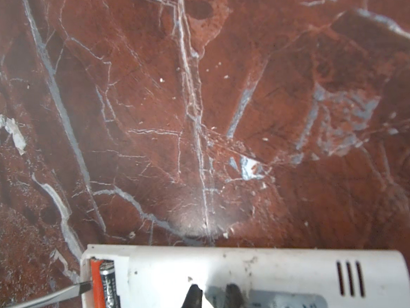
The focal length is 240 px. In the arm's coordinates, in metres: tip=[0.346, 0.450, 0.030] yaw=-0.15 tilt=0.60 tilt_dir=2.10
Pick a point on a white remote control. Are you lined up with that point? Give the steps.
White remote control: pixel (265, 276)
Where the gripper would land if lowered vertically: (213, 288)
Error right in the image ≈ 0.022 m
Error up in the image ≈ 0.008 m
Image right, in the arm's axes = (cos(yaw), sin(yaw)) = (cos(-0.15), sin(-0.15)) = (0.989, -0.149)
Image up, in the arm's axes = (-sin(yaw), cos(yaw)) = (0.149, 0.989)
Move = error right · image right + error up · image up = 0.022 · (0.989, -0.149) + 0.008 · (0.149, 0.989) = (0.023, 0.005) m
Target = tip + move = (0.346, 0.450) + (0.023, 0.005) = (0.369, 0.455) m
Distance to move = √(0.023² + 0.005²) = 0.024 m
Lined up (within 0.02 m)? 0.024 ≥ 0.02, so no
